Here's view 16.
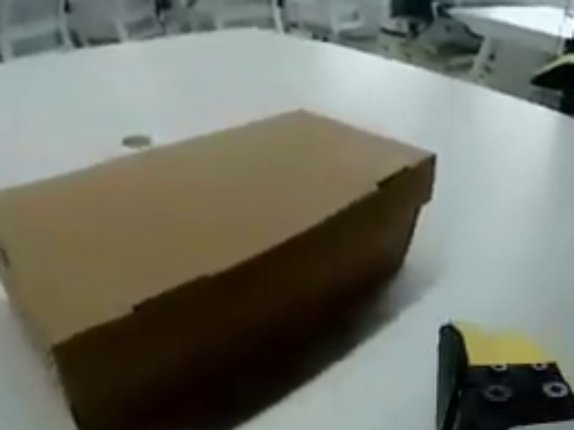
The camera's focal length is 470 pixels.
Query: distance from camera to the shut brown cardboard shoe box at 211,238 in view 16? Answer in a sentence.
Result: It's roughly 0.251 m from the lens.
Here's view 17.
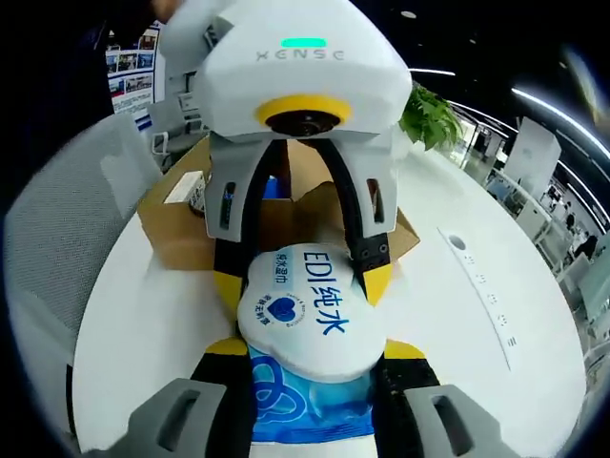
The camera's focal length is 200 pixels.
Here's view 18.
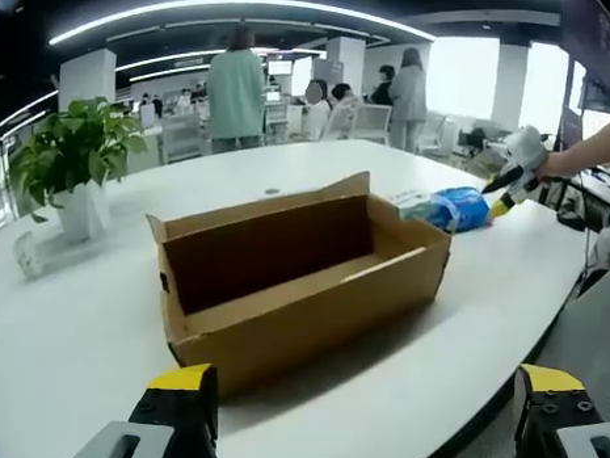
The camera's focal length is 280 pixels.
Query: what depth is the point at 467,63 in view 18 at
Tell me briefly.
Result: Close to 4.086 m.
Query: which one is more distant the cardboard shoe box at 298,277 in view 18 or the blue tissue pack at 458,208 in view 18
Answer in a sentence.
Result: The blue tissue pack sits farther back.
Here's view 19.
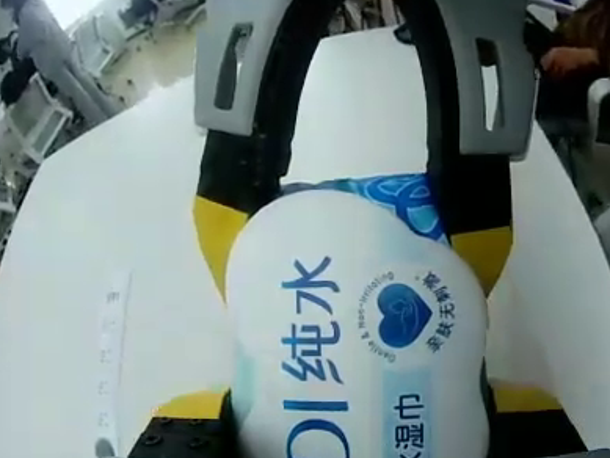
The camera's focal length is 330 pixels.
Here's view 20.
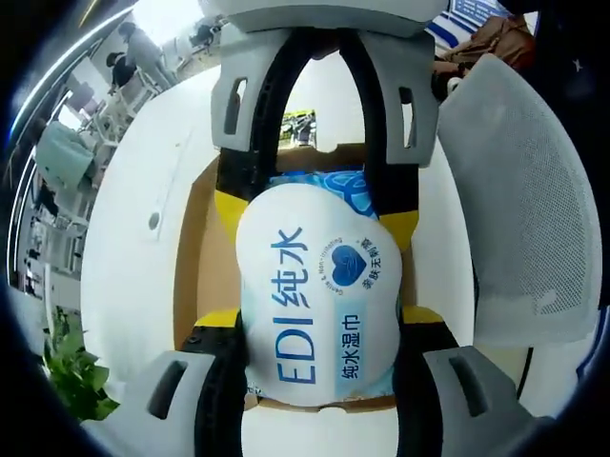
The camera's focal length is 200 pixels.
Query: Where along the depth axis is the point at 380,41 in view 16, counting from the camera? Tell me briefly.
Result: Around 4.262 m.
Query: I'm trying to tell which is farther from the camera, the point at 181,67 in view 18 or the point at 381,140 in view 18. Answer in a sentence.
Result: It would be the point at 181,67 in view 18.
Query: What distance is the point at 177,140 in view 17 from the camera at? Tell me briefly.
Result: Somewhere near 1.551 m.
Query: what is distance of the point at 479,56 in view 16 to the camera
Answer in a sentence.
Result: The point at 479,56 in view 16 sits about 2.214 m away.
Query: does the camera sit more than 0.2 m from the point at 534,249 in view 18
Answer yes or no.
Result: yes
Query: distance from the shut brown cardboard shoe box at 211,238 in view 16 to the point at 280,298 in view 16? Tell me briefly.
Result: About 0.060 m, straight-line.
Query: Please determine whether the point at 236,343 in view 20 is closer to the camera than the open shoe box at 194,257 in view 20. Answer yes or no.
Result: yes
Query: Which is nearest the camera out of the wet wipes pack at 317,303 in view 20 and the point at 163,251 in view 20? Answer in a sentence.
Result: The wet wipes pack at 317,303 in view 20 is closest.
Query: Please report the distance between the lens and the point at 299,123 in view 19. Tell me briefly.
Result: Close to 0.454 m.
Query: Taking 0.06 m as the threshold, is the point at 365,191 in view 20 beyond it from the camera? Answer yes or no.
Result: yes
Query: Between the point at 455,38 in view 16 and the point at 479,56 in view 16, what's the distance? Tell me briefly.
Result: About 2.235 m apart.
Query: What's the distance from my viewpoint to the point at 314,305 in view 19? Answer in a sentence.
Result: I'd estimate 0.088 m.
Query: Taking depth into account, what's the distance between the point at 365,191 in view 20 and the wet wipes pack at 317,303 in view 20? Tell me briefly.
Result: Best guess: 0.055 m.
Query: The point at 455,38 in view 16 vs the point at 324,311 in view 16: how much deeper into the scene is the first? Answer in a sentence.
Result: It's 3.836 m farther away.
